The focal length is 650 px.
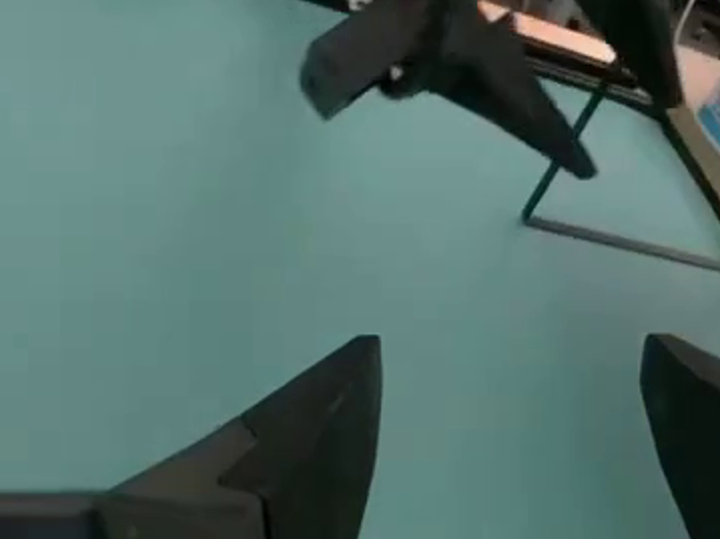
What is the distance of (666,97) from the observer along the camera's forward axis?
24.5 centimetres

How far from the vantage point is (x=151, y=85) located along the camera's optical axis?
0.412 m

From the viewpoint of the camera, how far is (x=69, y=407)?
259mm

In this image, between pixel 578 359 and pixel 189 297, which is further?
pixel 578 359

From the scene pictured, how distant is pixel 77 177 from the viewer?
343 millimetres

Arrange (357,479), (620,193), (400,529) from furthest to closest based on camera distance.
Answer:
(620,193)
(400,529)
(357,479)

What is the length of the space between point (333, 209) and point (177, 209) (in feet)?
0.281

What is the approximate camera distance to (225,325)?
1.005ft

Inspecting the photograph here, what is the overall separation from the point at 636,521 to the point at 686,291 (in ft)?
0.658

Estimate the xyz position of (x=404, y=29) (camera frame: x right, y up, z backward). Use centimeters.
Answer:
(1.5, 7.8, -20.6)

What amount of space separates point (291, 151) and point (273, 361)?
15.6 centimetres

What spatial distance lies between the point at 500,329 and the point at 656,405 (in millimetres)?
260

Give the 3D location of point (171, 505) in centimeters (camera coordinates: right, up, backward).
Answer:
(-1.2, -1.6, -4.5)

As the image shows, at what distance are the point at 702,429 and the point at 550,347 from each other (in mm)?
282

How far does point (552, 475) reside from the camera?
0.971 ft

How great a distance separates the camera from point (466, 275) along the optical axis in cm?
37.6

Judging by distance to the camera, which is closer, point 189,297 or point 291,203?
point 189,297

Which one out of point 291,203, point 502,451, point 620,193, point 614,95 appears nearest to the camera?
point 502,451

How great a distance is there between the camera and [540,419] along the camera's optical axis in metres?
0.317

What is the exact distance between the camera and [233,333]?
11.96 inches

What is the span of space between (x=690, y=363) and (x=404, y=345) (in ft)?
0.797

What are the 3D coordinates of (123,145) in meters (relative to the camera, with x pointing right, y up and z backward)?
(-0.126, 0.068, -0.368)

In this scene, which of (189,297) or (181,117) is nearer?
(189,297)
